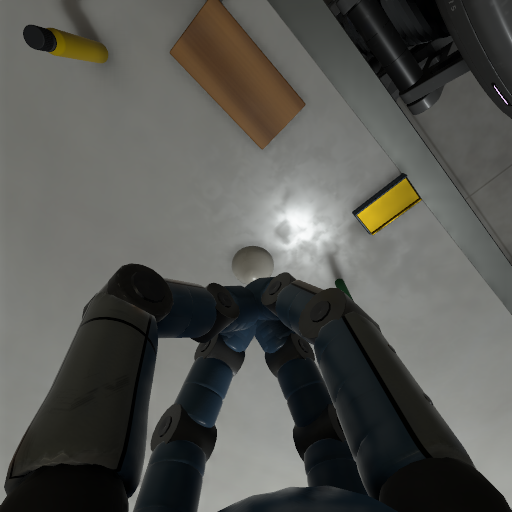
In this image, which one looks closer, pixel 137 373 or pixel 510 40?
pixel 137 373

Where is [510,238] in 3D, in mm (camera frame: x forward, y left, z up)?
(1468, -1188, 82)

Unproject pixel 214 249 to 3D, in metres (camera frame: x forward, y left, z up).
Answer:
(0.509, 0.067, 0.011)

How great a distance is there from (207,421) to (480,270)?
24.02 inches

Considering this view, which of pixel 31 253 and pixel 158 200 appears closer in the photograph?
pixel 158 200

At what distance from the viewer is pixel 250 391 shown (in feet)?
2.192

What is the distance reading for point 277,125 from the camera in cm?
41.5

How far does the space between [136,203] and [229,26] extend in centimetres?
26.2

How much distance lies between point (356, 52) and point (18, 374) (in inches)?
32.25

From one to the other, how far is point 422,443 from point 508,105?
17.97 inches

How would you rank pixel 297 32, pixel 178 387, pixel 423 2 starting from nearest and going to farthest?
1. pixel 297 32
2. pixel 423 2
3. pixel 178 387

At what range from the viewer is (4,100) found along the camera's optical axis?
15.93 inches

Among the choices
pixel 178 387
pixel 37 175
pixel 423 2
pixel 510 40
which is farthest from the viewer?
pixel 178 387

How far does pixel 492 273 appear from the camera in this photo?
55.4 cm

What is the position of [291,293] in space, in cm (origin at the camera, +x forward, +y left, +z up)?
(9.3, -1.0, -1.1)

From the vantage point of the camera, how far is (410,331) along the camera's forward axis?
596 mm

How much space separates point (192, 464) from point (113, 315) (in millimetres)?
54

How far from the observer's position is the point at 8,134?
424 mm

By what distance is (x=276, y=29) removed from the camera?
373 mm

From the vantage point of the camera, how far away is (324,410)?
98mm

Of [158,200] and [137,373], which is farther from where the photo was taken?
[158,200]

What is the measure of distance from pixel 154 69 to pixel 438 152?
125.9 cm

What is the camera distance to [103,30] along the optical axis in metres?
0.372
